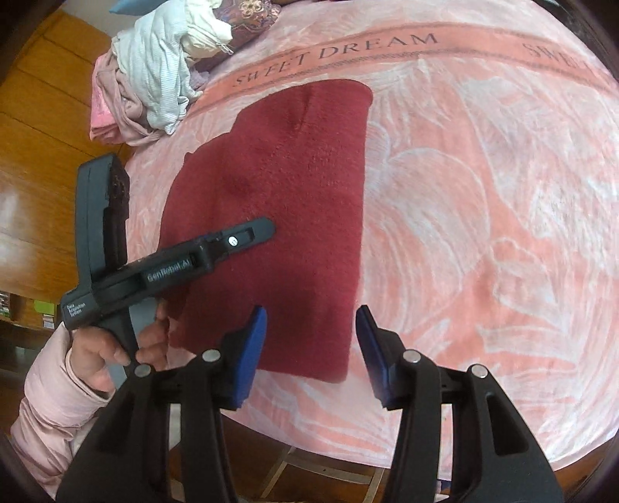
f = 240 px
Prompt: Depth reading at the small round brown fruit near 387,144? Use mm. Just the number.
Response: not in frame

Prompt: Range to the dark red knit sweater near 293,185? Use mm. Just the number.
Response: 187

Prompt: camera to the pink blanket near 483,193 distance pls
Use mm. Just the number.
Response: 165

